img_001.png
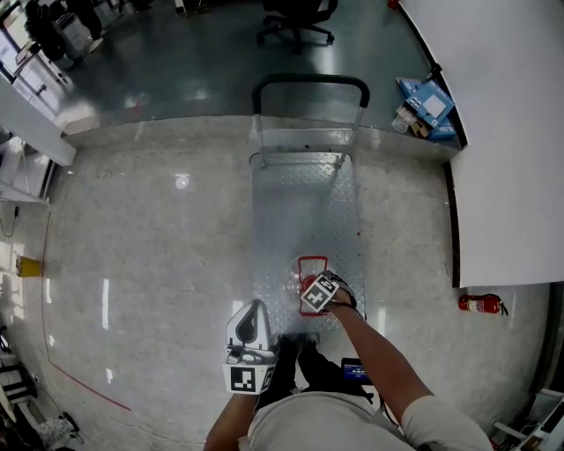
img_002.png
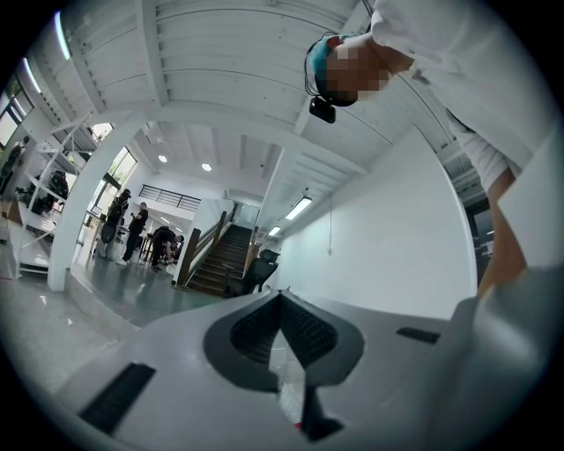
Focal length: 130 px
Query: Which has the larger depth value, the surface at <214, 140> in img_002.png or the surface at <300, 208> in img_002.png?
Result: The surface at <214, 140> in img_002.png is deeper.
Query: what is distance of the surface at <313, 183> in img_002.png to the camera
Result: Somewhere near 2.56m.
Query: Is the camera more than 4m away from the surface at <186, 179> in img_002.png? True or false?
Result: true
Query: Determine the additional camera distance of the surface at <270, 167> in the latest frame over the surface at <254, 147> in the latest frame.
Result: I'd say 0.90m.
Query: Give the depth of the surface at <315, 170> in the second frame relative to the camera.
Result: That's 2.22m.
